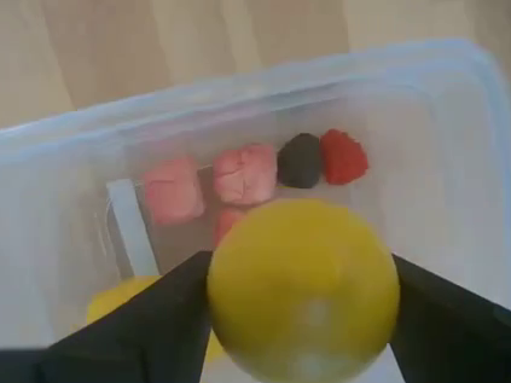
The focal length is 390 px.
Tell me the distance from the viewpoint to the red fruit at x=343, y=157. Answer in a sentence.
The z-distance from the camera to the red fruit at x=343, y=157 is 19.6 cm.
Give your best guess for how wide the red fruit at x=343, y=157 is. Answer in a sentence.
The red fruit at x=343, y=157 is approximately 2.1 cm in width.
